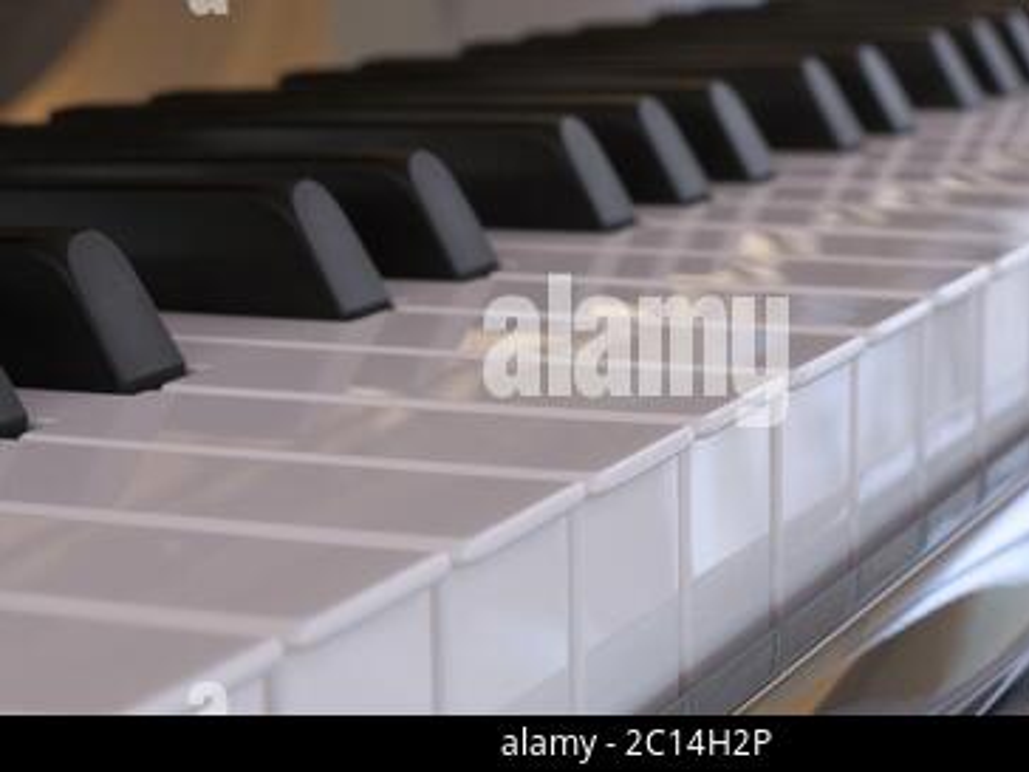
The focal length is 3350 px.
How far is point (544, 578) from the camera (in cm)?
25.6
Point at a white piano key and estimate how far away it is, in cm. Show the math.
Location: (792, 434)
Edge pixels: (171, 320), (849, 462)
Size in the image = sqrt((849 - 171)^2 + (462 - 320)^2) = 693 px
Actual size ≈ 6.2 cm
Depth = focal length * actual size / size in the image = 3350 * 6.2 / 693 = 30.0 cm
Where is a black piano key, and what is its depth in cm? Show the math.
Location: (467, 148)
Edge pixels: (66, 120), (626, 193)
Size in the image = sqrt((626 - 66)^2 + (193 - 120)^2) = 565 px
Actual size ≈ 6.4 cm
Depth = focal length * actual size / size in the image = 3350 * 6.4 / 565 = 37.9 cm
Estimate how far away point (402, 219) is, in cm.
34.8
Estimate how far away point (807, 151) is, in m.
0.450
